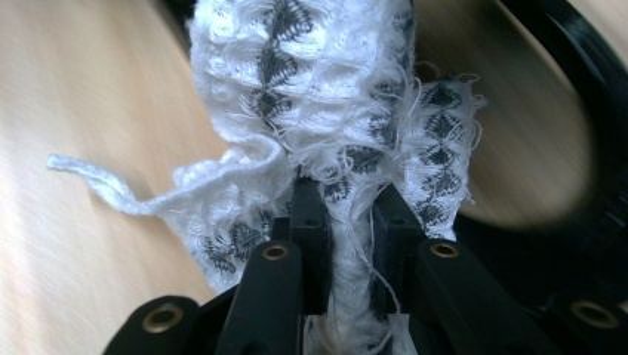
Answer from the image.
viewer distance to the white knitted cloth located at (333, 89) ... 9 cm
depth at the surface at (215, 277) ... 10 cm
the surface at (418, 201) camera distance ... 11 cm
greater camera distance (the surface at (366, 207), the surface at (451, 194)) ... the surface at (451, 194)
